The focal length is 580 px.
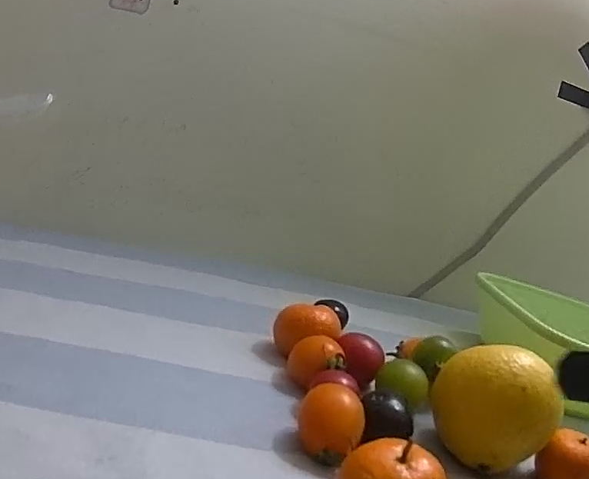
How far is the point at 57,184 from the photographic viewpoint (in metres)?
0.476

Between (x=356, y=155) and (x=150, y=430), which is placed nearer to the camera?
(x=150, y=430)

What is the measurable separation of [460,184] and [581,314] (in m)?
0.168

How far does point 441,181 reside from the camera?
21.16 inches

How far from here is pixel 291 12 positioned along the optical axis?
473mm

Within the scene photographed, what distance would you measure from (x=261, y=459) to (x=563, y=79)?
494 millimetres

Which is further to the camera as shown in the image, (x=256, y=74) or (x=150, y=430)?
(x=256, y=74)

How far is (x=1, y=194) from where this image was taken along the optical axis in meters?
0.467

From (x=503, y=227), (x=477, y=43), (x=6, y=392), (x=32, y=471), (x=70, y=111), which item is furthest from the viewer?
(x=503, y=227)

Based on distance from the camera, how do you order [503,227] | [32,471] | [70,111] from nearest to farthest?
1. [32,471]
2. [70,111]
3. [503,227]

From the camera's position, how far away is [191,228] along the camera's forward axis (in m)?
0.510

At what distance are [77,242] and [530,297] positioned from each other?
0.396 meters

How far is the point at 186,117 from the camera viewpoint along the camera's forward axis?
1.584ft

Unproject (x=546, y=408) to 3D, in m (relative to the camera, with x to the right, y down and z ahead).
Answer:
(0.116, 0.072, 0.235)

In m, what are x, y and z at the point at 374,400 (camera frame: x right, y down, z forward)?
(0.038, 0.073, 0.253)

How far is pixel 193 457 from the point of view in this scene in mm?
211

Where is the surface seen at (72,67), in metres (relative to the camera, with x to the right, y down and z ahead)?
(-0.184, -0.155, 0.452)

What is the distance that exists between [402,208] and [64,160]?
310mm

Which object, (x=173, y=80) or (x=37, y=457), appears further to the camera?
(x=173, y=80)

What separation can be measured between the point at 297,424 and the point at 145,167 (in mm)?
317

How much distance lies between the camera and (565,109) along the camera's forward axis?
1.759 feet

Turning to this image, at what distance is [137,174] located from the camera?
488 mm

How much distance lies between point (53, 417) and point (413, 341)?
20.7cm
